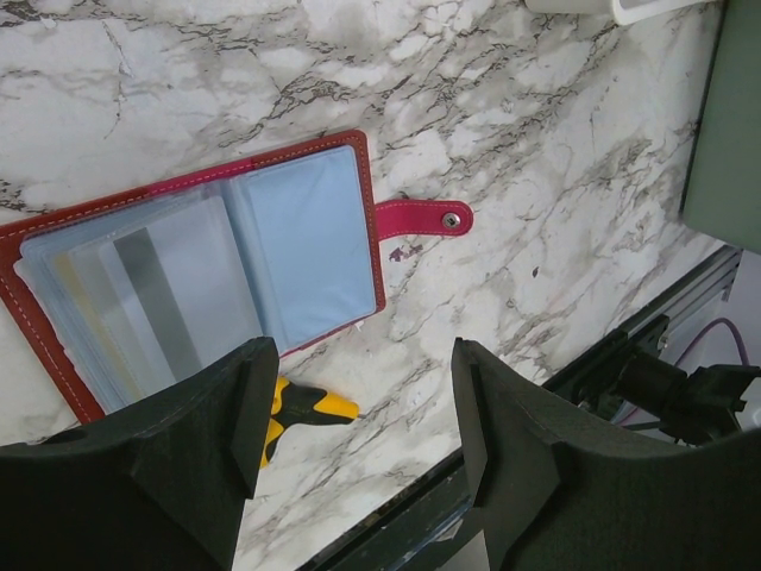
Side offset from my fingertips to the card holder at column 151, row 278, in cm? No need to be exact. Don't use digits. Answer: eight centimetres to the left
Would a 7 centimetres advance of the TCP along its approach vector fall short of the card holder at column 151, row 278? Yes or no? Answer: no
